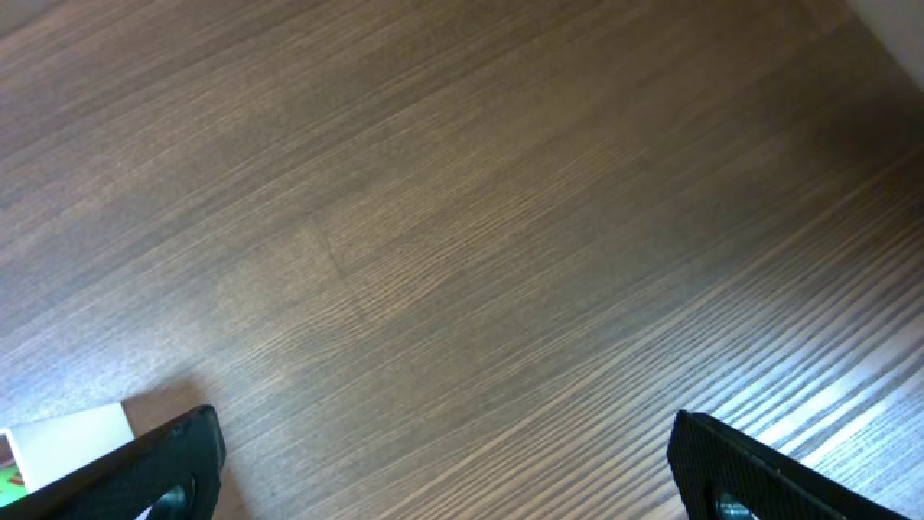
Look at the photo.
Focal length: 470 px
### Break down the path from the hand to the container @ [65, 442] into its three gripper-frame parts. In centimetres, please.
25 to the left, 16 down and 15 forward

